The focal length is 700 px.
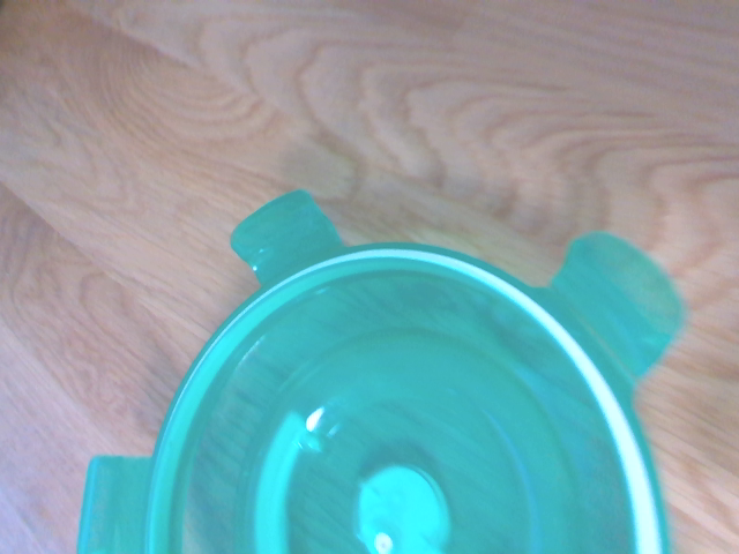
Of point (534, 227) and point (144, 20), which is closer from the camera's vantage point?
point (534, 227)

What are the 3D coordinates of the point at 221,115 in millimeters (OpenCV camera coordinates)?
(-67, -69, 313)

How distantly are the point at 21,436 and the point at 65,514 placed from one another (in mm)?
47

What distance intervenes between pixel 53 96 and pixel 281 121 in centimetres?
15.7

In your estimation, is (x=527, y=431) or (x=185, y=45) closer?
(x=527, y=431)

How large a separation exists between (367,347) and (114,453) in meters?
0.12

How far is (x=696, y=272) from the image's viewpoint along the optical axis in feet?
0.66

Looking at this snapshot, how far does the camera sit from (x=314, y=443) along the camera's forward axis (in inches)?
9.47

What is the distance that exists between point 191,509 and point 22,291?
15.8 cm

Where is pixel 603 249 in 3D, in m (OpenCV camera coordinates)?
(0.068, -0.006, 0.206)

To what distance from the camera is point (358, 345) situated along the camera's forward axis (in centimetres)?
23.7

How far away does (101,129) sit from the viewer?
350 millimetres

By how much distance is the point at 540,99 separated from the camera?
240mm

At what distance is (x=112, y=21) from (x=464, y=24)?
0.20 meters

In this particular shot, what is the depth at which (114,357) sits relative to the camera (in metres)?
0.30

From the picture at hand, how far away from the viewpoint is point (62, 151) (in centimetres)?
35.9

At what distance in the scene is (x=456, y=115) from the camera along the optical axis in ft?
0.83

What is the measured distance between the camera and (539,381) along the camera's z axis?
0.676 ft

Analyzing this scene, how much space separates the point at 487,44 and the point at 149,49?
0.18 meters

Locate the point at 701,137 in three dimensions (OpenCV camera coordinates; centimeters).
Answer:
(9.9, -4.0, 21.2)

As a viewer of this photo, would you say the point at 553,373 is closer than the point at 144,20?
Yes
